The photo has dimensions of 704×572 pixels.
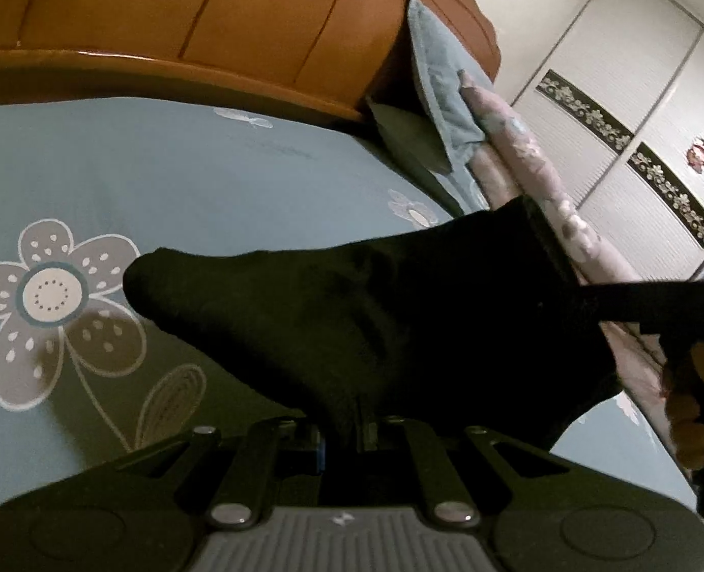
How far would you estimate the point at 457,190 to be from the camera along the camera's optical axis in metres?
0.828

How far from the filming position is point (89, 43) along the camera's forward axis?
0.339 metres

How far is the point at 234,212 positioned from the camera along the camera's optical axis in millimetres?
379

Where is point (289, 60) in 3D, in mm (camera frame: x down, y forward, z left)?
(-430, 624, 114)

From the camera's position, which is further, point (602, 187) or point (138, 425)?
point (602, 187)

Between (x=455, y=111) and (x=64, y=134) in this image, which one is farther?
(x=455, y=111)

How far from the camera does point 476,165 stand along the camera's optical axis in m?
0.840

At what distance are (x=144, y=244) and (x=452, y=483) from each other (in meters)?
0.293

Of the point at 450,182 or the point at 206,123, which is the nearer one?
the point at 206,123

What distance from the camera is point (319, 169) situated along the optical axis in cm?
60.5

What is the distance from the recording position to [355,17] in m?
0.641

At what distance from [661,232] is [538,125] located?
1051 mm

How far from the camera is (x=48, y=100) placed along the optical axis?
1.126 ft

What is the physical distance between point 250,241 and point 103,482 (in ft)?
1.021

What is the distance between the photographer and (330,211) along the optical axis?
0.502 meters

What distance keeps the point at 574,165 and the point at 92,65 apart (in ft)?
8.139

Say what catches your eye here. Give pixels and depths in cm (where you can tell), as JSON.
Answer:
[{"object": "black garment", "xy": [347, 325]}, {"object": "blue bed sheet", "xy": [153, 183], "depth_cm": 34.1}]

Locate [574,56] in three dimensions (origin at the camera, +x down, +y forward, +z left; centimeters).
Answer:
(-155.0, 185.9, -146.7)
